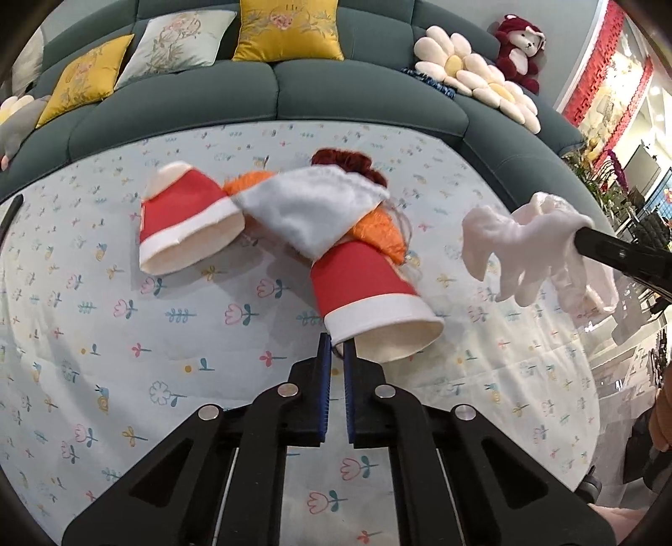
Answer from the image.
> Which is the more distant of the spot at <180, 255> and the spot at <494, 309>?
The spot at <494, 309>
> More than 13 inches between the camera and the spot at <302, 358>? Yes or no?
No
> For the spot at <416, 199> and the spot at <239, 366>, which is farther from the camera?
The spot at <416, 199>
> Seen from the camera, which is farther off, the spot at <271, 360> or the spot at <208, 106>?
The spot at <208, 106>
